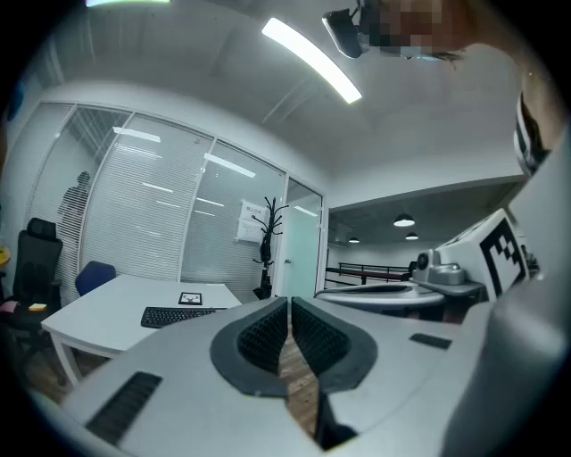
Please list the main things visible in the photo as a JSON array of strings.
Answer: ["gripper fingers", "keyboard", "table", "marker card", "office chair", "coat stand", "glass partition with blinds", "ceiling lights", "person"]
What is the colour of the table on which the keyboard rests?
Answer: The table is white.
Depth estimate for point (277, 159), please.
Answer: 186 centimetres
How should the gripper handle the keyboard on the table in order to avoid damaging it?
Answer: It should grasp the keyboard gently by its edges, without pressing hard on the keys, and keep it level while lifting.
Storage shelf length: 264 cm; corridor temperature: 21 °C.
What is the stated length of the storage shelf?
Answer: 264 cm
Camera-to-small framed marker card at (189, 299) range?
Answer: 71 centimetres
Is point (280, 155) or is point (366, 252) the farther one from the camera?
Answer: point (366, 252)
